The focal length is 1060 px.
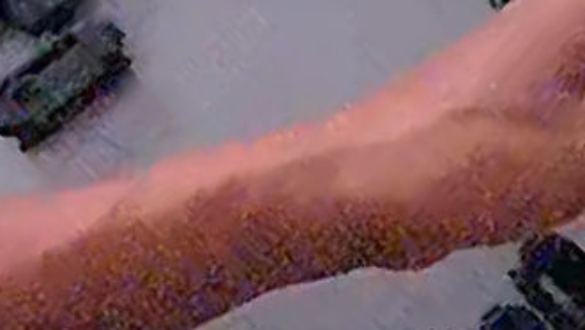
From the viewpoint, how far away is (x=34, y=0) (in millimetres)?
366

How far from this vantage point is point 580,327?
32.9 cm

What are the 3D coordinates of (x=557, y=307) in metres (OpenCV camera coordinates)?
(0.083, 0.045, 0.329)

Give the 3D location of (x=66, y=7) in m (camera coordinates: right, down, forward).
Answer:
(-0.076, -0.053, 0.366)

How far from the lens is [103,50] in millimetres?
361

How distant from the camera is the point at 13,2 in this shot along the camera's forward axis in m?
0.366

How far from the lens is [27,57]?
1.180 feet

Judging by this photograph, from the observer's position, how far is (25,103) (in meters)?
0.354

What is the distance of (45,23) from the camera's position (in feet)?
1.193

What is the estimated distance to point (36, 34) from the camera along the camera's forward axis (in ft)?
1.189

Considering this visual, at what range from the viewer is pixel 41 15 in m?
0.365
